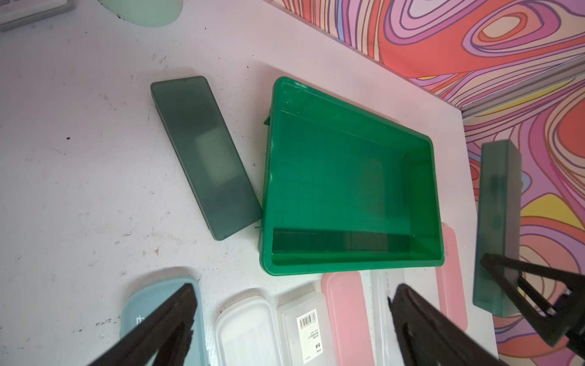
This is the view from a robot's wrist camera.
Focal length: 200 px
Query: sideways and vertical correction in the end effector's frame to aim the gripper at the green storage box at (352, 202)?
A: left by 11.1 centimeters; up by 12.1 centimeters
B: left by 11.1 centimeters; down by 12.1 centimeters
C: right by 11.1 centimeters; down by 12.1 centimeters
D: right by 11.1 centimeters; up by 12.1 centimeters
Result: C
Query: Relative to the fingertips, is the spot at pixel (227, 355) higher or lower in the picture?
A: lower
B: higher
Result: A
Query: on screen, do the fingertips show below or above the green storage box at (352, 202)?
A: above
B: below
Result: B
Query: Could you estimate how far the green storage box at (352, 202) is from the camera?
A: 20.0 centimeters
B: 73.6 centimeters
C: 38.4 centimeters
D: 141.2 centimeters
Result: C
